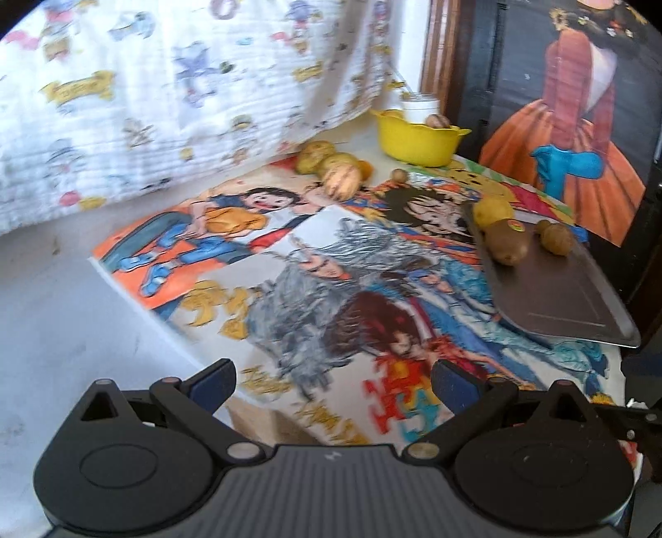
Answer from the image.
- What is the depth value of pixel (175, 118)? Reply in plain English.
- The distance from the camera to pixel (175, 118) is 25 centimetres.
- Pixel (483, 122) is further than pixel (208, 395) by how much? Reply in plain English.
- The depth gap between pixel (208, 395) and the farther pixel (483, 122) is 68 centimetres.
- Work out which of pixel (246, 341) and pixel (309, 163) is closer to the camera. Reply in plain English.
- Of pixel (246, 341) and pixel (309, 163), the camera is closer to pixel (246, 341).
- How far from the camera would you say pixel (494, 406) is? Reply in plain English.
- Pixel (494, 406) has a depth from the camera of 7 centimetres.
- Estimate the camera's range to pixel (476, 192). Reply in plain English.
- From the lens, pixel (476, 192) is about 50 centimetres away.
